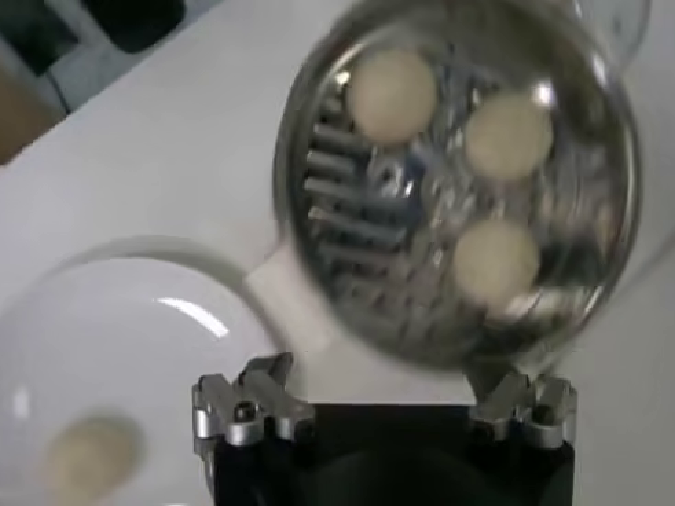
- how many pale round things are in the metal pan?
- Three of them.
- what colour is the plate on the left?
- The plate is white.
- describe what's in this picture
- A gripper faces a white table with a shiny round metal pan and a plate, each with pale round items on it.
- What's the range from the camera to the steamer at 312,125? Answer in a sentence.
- The camera is separated from the steamer at 312,125 by 373 mm.
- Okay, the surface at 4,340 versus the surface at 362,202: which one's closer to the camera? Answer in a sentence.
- Depth-wise, of the surface at 4,340 and the surface at 362,202, the nearer is the surface at 362,202.
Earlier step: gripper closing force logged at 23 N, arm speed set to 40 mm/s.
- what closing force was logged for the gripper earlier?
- The logged closing force was 23 N.
